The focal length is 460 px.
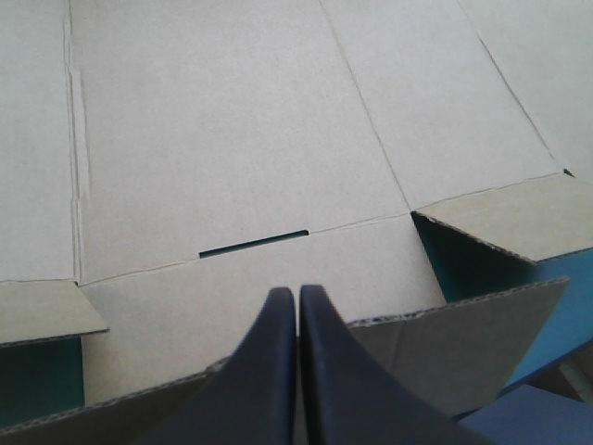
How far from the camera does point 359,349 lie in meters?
0.09

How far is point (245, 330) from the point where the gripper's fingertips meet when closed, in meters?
0.11

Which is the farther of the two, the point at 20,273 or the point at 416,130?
the point at 416,130

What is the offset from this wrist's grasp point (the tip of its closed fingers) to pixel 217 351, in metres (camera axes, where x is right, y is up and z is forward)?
(-0.038, -0.041, 0.099)

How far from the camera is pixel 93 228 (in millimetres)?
243

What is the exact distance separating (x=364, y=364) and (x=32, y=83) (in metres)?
0.28

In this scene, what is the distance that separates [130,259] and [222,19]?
0.18m

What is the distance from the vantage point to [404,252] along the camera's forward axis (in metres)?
0.25

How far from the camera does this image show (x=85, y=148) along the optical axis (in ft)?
0.87

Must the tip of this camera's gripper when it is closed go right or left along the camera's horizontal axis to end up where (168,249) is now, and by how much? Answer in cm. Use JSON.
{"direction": "left", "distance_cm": 6.7}

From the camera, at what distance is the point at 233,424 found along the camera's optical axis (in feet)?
0.21

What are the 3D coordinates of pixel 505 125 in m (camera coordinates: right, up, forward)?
(0.134, 0.047, 0.291)

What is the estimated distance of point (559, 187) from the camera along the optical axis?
260 mm

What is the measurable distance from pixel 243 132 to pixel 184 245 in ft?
0.26

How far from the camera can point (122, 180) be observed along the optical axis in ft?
0.84

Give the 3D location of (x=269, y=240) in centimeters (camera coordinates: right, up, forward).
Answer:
(-1.3, -2.2, 24.8)

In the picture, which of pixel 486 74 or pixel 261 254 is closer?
pixel 261 254

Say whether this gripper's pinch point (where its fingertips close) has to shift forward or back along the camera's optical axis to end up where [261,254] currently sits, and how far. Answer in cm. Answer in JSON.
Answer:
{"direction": "forward", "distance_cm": 12.3}

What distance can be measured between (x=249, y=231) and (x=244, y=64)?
118 millimetres

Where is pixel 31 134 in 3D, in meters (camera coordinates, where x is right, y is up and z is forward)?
(-0.148, 0.037, 0.262)

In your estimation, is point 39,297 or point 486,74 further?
point 486,74

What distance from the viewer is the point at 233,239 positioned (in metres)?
0.24

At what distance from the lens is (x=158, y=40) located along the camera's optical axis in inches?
11.98

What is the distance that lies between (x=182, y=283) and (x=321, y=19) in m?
0.21

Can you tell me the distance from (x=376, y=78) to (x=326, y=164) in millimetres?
76
